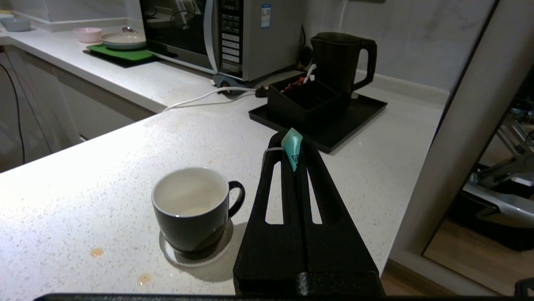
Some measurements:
Turn the image a quarter turn anticlockwise: which of the matte black kettle or the cup is then nearer the left-hand edge?
1: the matte black kettle 2: the cup
Answer:
1
If the lens is focused on the teal tag located at [292, 140], should I tell the photographer to turn the focus farther or nearer to sharpen the matte black kettle?
1: farther 2: nearer
Answer:
1
Asked to hand over the right-hand one of the two as seen in the picture, which would you give, the cup or the teal tag located at [292, 140]?
1: the cup 2: the teal tag
Answer:
2
In top-left-origin pixel coordinates, would checking whether the y of the teal tag located at [292, 140] is below the y of the cup numerically return true?
1: no 2: yes
Answer:
2
Is this statement false or true: the cup is not to the left of the matte black kettle?
1: false 2: true
Answer:
1
Of the statements the teal tag located at [292, 140] is nearer or the matte black kettle is nearer, regarding closeness to the lens, which one holds?
1: the teal tag is nearer 2: the matte black kettle is nearer
Answer:
1
